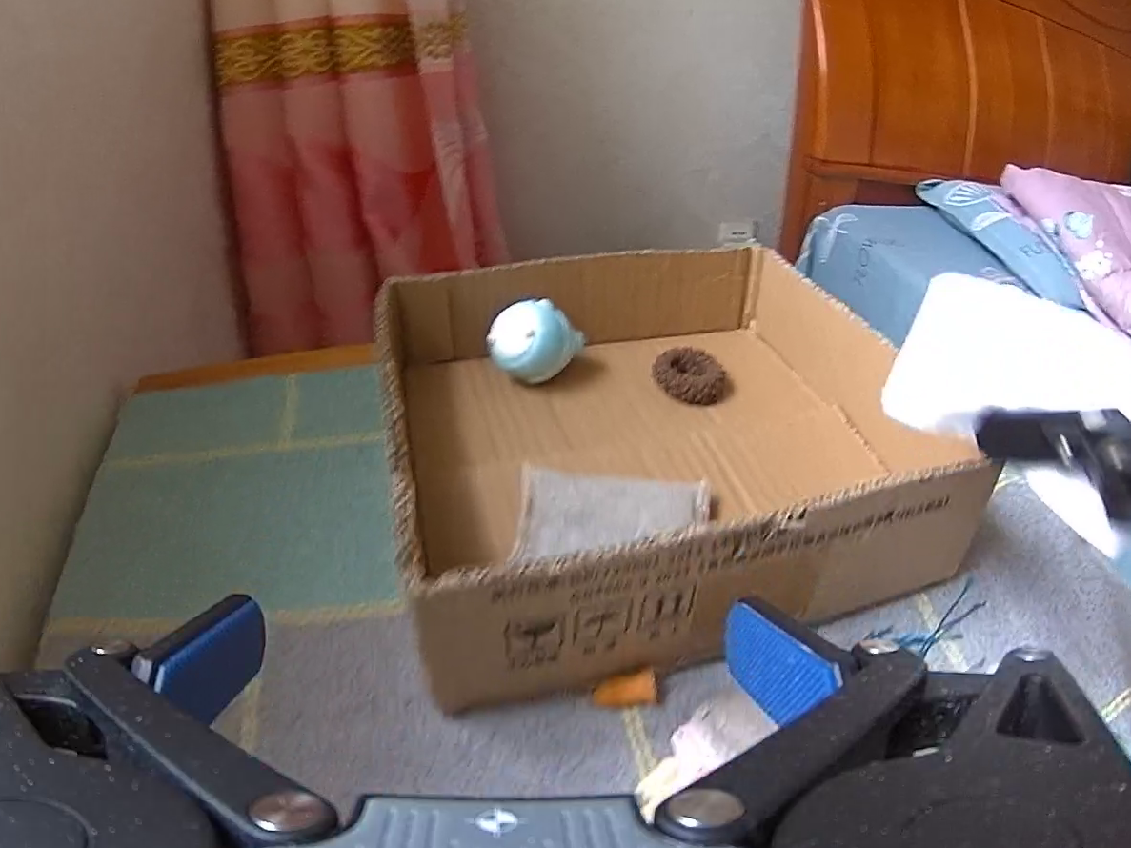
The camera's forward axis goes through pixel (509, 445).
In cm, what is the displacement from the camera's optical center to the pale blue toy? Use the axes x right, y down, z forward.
(2.1, -5.3, 39.1)
